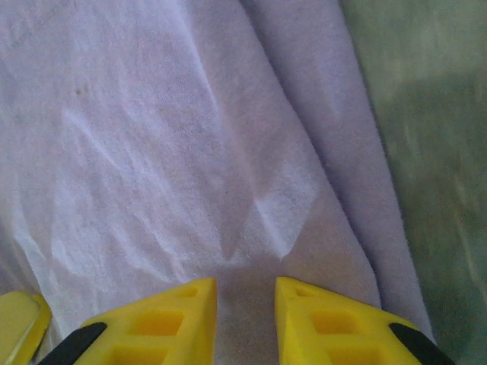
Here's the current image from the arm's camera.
sideways and vertical correction to aim the gripper at the shirt near 153,137? Tell me briefly.
0.035 m to the left and 0.038 m up should do it.
By how much should the gripper move forward to bring its tips level with the shirt near 153,137? Tell me briefly.
0.038 m along the approach axis.
